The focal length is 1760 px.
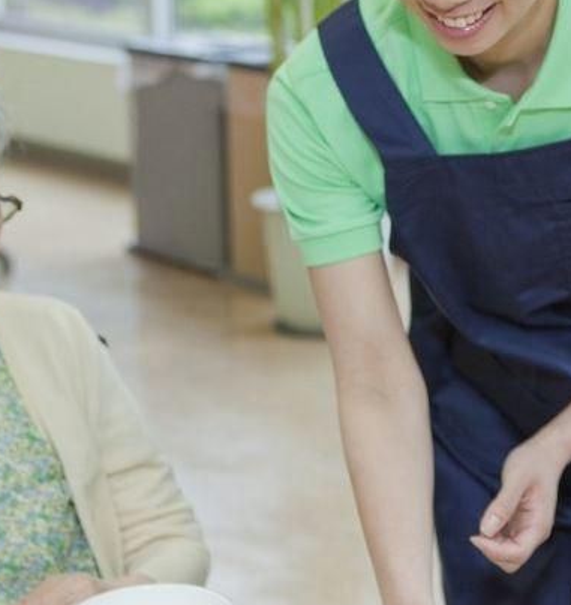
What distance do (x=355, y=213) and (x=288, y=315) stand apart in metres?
3.57

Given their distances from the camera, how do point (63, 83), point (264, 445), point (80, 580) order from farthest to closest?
point (63, 83), point (264, 445), point (80, 580)

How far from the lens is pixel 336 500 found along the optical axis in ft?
12.9

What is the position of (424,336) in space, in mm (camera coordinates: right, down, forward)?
(155, 38, 1955)

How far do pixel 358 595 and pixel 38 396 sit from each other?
5.26ft

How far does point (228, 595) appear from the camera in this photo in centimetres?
343

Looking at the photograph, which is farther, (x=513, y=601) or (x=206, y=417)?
(x=206, y=417)

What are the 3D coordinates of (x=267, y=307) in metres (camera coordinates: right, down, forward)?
(-0.06, 0.02, 5.65)

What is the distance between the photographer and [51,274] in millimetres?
6196

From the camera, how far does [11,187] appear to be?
7.88 m

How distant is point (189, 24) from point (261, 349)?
2.67 m

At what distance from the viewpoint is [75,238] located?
6.78 m

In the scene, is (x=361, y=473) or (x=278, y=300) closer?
(x=361, y=473)

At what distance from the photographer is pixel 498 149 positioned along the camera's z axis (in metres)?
1.75

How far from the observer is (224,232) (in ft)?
19.8

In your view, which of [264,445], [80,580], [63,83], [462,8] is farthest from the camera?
[63,83]

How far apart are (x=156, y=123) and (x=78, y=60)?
1.70 metres

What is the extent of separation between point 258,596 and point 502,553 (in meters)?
1.84

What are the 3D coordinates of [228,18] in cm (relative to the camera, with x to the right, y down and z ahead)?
(-23, -117, 723)

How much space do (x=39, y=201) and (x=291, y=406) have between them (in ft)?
10.7

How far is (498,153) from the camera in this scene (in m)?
1.73

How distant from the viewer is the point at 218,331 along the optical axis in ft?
17.7
